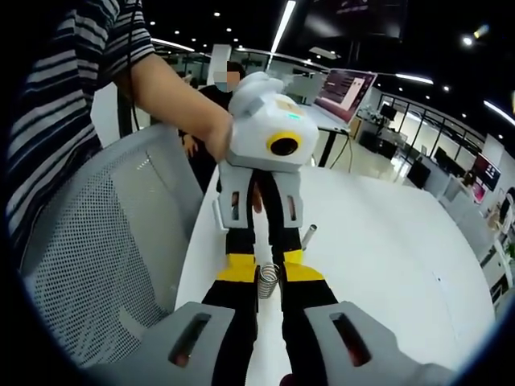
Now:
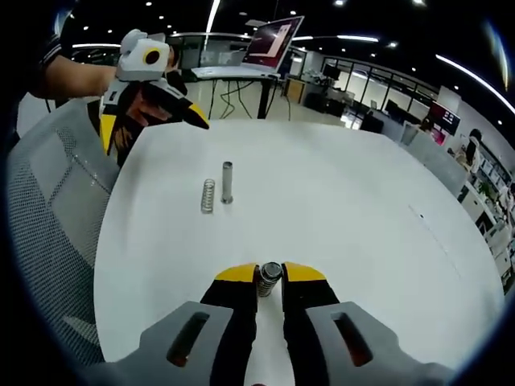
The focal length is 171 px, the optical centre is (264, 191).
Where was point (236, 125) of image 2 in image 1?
[306, 172]
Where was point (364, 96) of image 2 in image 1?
[415, 140]
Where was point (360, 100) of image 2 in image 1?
[411, 144]
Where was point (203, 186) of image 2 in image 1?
hidden
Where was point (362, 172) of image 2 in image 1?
[401, 235]
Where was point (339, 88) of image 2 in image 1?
[394, 128]
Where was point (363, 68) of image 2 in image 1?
[417, 110]
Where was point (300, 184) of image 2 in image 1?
[354, 242]
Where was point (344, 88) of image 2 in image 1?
[397, 129]
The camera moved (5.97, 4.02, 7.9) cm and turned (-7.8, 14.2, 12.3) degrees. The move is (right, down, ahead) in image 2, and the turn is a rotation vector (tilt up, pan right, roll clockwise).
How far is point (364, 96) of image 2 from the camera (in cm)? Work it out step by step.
Match in image 1: (415, 140)
Lens distortion: too large to triangulate
Estimated depth ≈ 412.2 cm
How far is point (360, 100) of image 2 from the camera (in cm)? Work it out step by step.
Match in image 1: (411, 144)
Lens distortion: too large to triangulate
Estimated depth ≈ 427.9 cm
